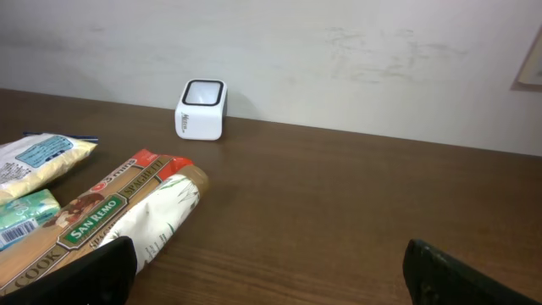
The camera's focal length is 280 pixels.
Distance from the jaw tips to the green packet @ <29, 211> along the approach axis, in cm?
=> Around 16.5 centimeters
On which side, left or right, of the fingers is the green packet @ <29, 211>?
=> Left
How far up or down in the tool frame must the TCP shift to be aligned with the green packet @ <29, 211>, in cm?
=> Down 10.8 centimeters
